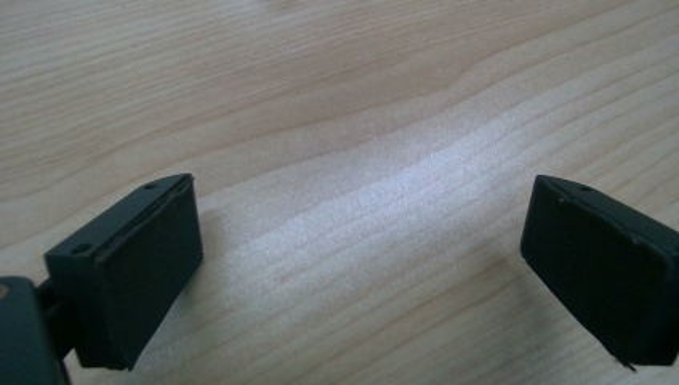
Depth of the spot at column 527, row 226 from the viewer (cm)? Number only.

8.9

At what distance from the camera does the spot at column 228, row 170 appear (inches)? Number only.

4.3

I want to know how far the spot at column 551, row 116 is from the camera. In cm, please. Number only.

12.5

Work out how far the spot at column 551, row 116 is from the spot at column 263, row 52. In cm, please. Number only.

10.8

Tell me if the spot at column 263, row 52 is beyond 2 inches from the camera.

yes

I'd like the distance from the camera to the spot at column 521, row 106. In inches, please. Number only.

4.9

